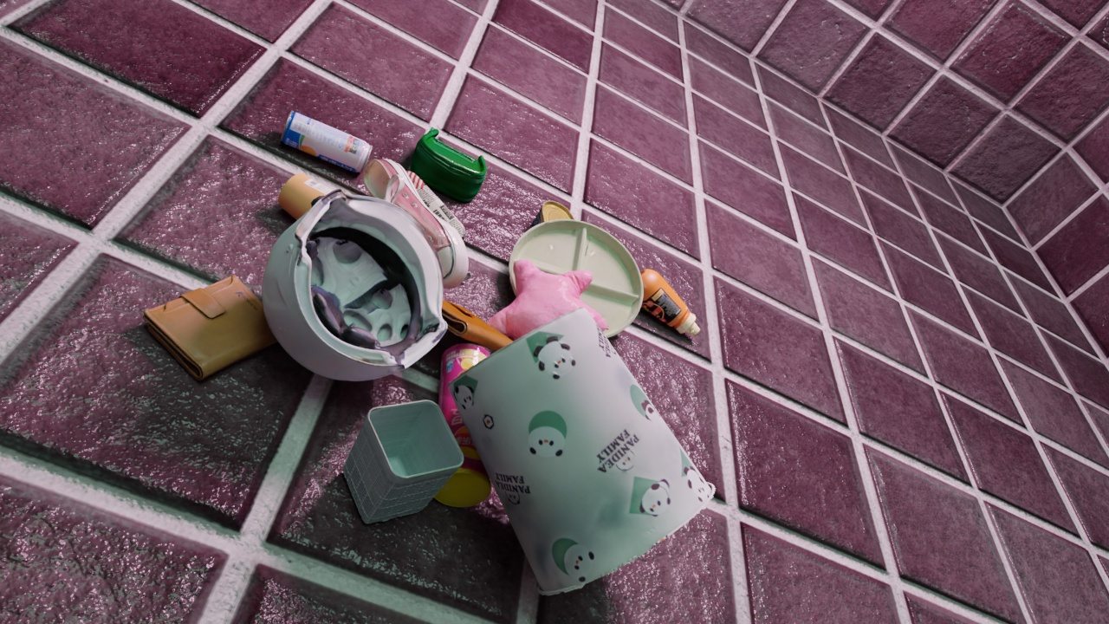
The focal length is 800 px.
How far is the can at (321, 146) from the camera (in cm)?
126.9
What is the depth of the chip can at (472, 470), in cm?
99.8
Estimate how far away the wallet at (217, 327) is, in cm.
94.4
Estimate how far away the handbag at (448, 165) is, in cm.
139.3
